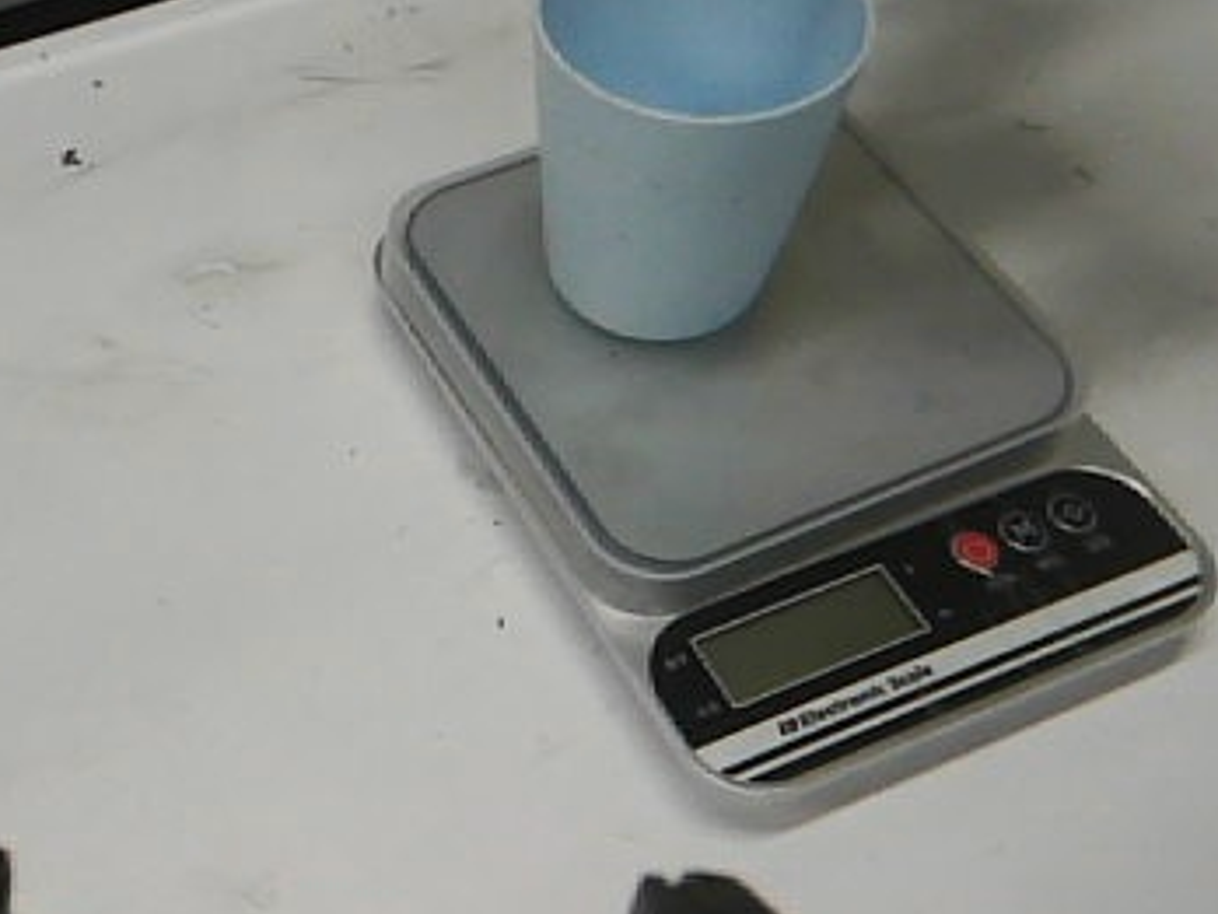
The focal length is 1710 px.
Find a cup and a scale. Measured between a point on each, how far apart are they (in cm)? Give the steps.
Cup: at (698, 33), depth: about 42.3 cm
Scale: at (848, 527), depth: about 41.9 cm
Offset in the image plane: about 12.6 cm
Depth offset = 42.3 - 41.9 = 0.4 cm
Distance = sqrt(offset in the image plane^2 + depth offset^2) = sqrt(12.6^2 + 0.4^2) = 12.6 cm
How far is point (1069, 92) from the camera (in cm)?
55.3
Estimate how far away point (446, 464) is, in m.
0.469
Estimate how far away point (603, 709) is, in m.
0.423
